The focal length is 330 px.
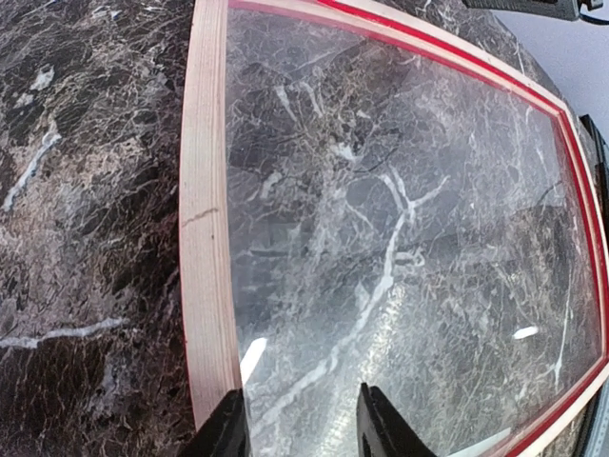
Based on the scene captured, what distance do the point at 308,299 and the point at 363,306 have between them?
29 mm

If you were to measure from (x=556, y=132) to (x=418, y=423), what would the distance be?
1.217ft

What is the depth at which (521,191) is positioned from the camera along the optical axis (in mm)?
229

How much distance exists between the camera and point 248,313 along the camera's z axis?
13.1 centimetres

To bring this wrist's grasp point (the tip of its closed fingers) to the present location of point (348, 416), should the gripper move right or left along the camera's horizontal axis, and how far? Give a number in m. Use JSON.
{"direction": "right", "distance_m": 0.022}

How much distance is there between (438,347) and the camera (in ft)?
0.53

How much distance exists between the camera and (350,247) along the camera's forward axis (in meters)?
0.16

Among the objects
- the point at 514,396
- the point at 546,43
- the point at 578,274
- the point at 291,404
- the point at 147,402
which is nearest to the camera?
the point at 147,402

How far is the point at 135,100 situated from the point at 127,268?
79 mm

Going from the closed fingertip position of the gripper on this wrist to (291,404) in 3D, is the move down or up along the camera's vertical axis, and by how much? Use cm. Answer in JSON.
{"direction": "down", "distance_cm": 2.1}

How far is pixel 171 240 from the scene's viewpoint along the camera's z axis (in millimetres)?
127

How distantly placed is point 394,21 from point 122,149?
0.20 metres

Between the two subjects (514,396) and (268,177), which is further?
(514,396)

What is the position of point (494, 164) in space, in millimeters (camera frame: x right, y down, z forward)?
(155, -51, 220)

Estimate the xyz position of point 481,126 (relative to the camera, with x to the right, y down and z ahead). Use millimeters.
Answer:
(150, -84, 226)

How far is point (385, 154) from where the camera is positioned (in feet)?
0.58

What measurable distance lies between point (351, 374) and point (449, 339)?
0.07 metres

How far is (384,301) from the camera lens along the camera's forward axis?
0.511ft

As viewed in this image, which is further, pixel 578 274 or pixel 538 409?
pixel 578 274

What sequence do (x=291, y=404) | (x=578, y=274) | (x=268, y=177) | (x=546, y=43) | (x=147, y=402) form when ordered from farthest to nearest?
(x=546, y=43) → (x=578, y=274) → (x=268, y=177) → (x=291, y=404) → (x=147, y=402)

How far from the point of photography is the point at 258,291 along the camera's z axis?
13.5 cm

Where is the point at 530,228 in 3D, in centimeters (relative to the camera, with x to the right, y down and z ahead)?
(19.4, -0.1, 22.3)

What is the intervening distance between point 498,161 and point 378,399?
224mm

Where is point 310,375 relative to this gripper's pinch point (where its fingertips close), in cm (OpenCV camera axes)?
(0.4, 1.0, 4.2)

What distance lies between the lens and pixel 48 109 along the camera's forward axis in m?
0.12

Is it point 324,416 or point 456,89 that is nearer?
point 324,416

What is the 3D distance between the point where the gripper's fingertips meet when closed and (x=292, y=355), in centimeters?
4.1
